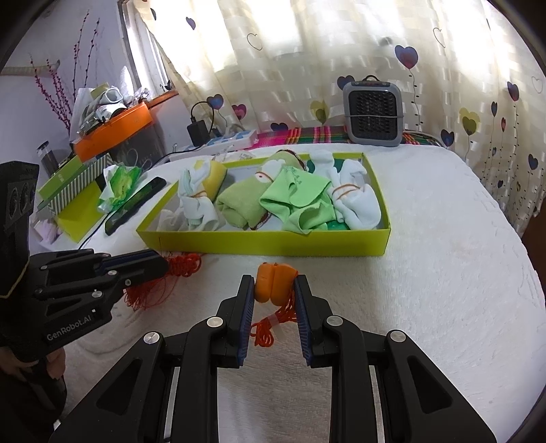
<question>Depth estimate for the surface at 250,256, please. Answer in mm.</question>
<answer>Close to 206 mm.</answer>
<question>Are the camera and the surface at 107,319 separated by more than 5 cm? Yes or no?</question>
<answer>Yes.</answer>
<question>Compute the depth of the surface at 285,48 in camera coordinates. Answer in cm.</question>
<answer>37.3 cm or so.</answer>
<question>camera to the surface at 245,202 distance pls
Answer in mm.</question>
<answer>Approximately 208 mm.</answer>
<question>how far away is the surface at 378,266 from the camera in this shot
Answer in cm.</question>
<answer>About 16.5 cm.</answer>
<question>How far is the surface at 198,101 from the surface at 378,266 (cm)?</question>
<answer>About 58.5 cm apart.</answer>
